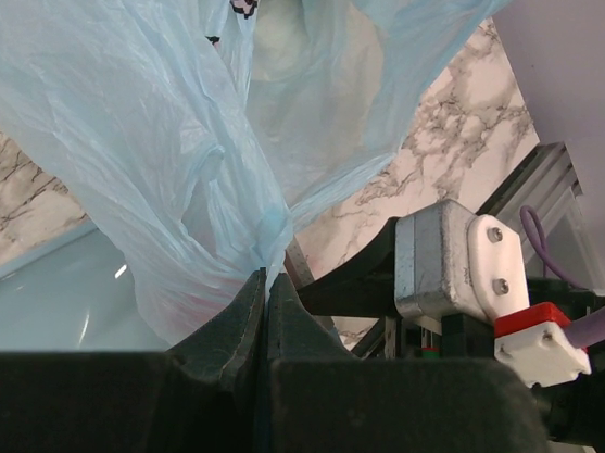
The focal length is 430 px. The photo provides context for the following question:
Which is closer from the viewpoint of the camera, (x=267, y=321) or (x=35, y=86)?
(x=267, y=321)

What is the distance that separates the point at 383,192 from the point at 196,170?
12.51 inches

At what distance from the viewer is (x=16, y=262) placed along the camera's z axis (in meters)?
0.273

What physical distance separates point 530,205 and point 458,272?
0.534 meters

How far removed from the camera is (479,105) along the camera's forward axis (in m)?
0.543

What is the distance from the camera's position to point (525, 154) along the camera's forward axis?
1.958ft

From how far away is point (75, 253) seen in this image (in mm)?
289

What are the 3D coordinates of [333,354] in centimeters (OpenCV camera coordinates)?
(0.6, 2.4, 7.9)

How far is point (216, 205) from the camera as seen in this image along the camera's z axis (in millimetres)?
163

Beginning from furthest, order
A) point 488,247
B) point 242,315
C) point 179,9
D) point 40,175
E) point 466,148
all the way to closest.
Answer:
point 466,148, point 40,175, point 179,9, point 488,247, point 242,315

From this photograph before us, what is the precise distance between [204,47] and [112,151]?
56 millimetres

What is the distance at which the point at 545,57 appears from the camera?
1.874ft

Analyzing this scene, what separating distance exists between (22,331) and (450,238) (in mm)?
274

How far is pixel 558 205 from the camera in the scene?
0.638 m

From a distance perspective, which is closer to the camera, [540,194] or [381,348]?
[381,348]

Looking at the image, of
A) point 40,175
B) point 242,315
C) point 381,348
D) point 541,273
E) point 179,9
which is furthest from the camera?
point 541,273

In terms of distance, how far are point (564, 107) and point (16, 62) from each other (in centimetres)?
65.0

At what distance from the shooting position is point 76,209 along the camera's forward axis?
29.5 cm

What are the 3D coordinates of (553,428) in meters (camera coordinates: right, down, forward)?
(0.115, 0.093, 0.196)

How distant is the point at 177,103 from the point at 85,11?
0.052m

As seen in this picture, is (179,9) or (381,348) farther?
(381,348)

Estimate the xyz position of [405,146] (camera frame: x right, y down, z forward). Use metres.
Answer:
(0.113, -0.088, 0.472)

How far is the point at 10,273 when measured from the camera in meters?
0.269
